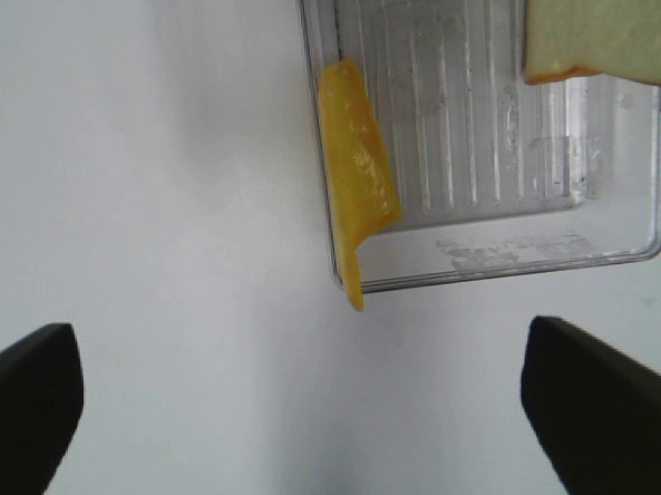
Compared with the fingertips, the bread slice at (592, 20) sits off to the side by 4 in right.
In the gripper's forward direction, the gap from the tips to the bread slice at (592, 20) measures 4 in.
